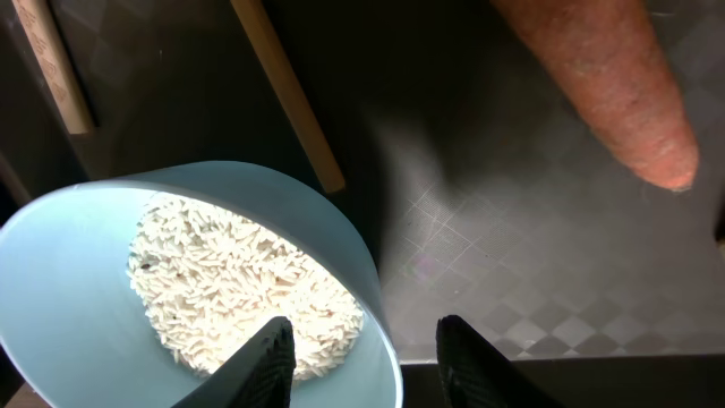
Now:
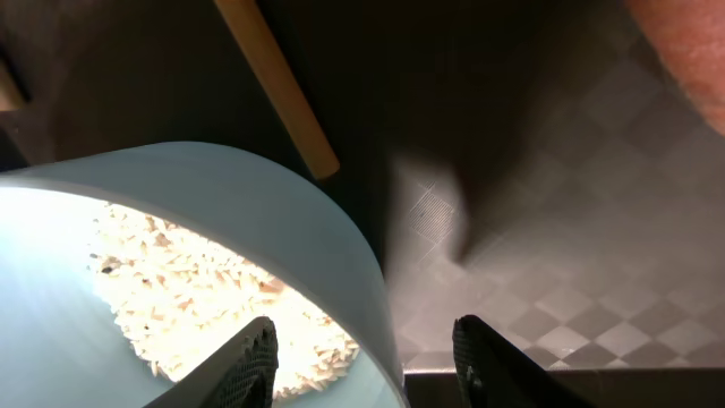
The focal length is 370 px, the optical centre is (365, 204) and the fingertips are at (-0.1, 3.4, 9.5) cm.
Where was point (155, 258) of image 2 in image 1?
[190, 256]
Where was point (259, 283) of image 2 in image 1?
[276, 278]
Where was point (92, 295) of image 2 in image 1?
[129, 289]
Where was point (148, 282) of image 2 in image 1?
[182, 276]
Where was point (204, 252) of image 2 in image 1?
[232, 250]
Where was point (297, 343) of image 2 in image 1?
[303, 333]
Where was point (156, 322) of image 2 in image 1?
[185, 312]
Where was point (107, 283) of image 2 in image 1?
[142, 278]
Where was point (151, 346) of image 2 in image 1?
[176, 335]
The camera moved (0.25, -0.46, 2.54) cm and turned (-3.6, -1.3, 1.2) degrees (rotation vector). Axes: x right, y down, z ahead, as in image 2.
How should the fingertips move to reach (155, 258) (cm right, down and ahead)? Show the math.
Match in image 1: (190, 256)
Lens distortion: small
Without the rotation = (190, 256) rotated by (3.6, 1.3, -1.2) degrees = (202, 236)
Parallax in x = 202 - 155 = 47 px
Pixels from centre = 202 - 365 = -163 px
Depth = (focal length × move right - pixels from centre × move ahead) / parallax = (370 × 0.25 - (-163) × 2.54) / 47 = (92.5 - (-414.02)) / 47 = 506.52 / 47 = 10.8 cm
Right of the camera = (x - centre x) × depth / focal length = (155 - 365) × 10.8 / 370 = -6.1 cm
Down from the camera = (y - centre y) × depth / focal length = (258 - 204) × 10.8 / 370 = 1.6 cm
From the fingertips = (right, down, depth) - fingertips = (-6.1, 1.6, 10.8) - (-0.1, 3.4, 9.5) = (-6.0, -1.8, 1.3) cm
Between the fingers? no
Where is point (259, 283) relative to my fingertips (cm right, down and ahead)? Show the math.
Match in image 1: (276, 278)
Lens distortion: small
Without the rotation = (276, 278) rotated by (3.6, 1.3, -1.2) degrees = (287, 256)
Parallax in x = 287 - 259 = 28 px
Pixels from centre = 287 - 365 = -78 px
Depth = (focal length × move right - pixels from centre × move ahead) / parallax = (370 × 0.25 - (-78) × 2.54) / 28 = (92.5 - (-198.12)) / 28 = 290.62 / 28 = 10.4 cm
Right of the camera = (x - centre x) × depth / focal length = (259 - 365) × 10.4 / 370 = -3.0 cm
Down from the camera = (y - centre y) × depth / focal length = (283 - 204) × 10.4 / 370 = 2.2 cm
From the fingertips = (right, down, depth) - fingertips = (-3.0, 2.2, 10.4) - (-0.1, 3.4, 9.5) = (-2.9, -1.2, 0.9) cm
Between the fingers? maybe
